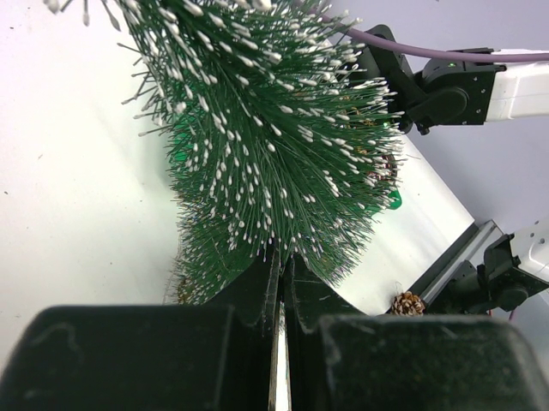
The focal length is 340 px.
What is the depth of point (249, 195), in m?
0.13
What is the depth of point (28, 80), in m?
0.42
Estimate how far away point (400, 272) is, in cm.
56.0
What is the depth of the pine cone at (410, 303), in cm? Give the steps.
Actual size ≈ 5.0 cm
Edge pixels: (392, 303), (424, 303)
Size in pixels = 424 - 392 = 32 px
Depth = focal length × actual size / size in pixels = 340 × 5.0 / 32 = 53.1 cm
